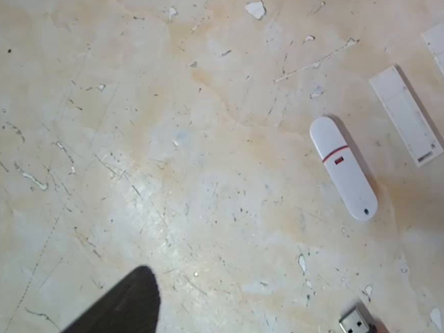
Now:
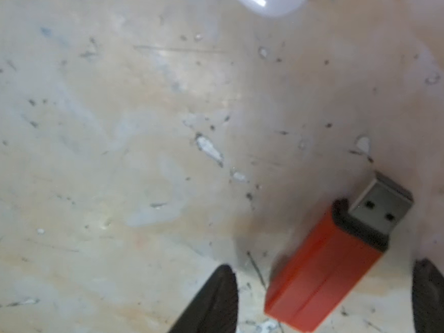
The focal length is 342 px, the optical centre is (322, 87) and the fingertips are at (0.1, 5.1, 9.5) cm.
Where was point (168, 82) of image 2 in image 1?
[301, 226]
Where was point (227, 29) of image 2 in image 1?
[334, 215]
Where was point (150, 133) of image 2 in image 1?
[281, 245]
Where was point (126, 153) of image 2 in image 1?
[265, 249]
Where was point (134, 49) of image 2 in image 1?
[295, 207]
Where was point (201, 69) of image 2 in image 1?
[316, 226]
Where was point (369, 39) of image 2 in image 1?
[384, 243]
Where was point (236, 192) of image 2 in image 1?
[303, 292]
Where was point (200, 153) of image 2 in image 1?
[297, 264]
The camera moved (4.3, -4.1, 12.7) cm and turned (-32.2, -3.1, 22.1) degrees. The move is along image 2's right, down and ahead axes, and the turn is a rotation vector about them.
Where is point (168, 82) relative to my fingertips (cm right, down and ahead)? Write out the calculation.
In image 1: (301, 226)
Lens distortion: small
With the camera's turn undone = (301, 226) rotated by (32.2, 3.1, -22.1) degrees = (335, 25)
Parallax in x = 335 − 168 = 167 px
Pixels from centre = 335 − 322 = 13 px
Depth = (focal length × move right − pixels from centre × move ahead) / parallax = (342 × 4.3 − 13 × 12.7) / 167 = (1470.6 − 165.1) / 167 = 1305.5 / 167 = 7.8 cm
Right of the camera = (x − centre x) × depth / focal length = (168 − 322) × 7.8 / 342 = -3.5 cm
Down from the camera = (y − centre y) × depth / focal length = (82 − 87) × 7.8 / 342 = -0.1 cm
Offset = (right, down, depth) − fingertips = (-3.5, -0.1, 7.8) − (0.1, 5.1, 9.5) = (-3.6, -5.2, -1.7) cm
Would closing now pinch that exact spot? no
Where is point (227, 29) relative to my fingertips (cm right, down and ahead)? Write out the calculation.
In image 1: (334, 215)
Lens distortion: small
With the camera's turn undone = (334, 215) rotated by (32.2, 3.1, -22.1) degrees = (361, 4)
Parallax in x = 361 − 227 = 134 px
Pixels from centre = 361 − 322 = 39 px
Depth = (focal length × move right − pixels from centre × move ahead) / parallax = (342 × 4.3 − 39 × 12.7) / 134 = (1470.6 − 495.3) / 134 = 975.3 / 134 = 7.3 cm
Right of the camera = (x − centre x) × depth / focal length = (227 − 322) × 7.3 / 342 = -2.0 cm
Down from the camera = (y − centre y) × depth / focal length = (29 − 87) × 7.3 / 342 = -1.2 cm
Offset = (right, down, depth) − fingertips = (-2.0, -1.2, 7.3) − (0.1, 5.1, 9.5) = (-2.1, -6.3, -2.2) cm
Would closing now pinch that exact spot? no
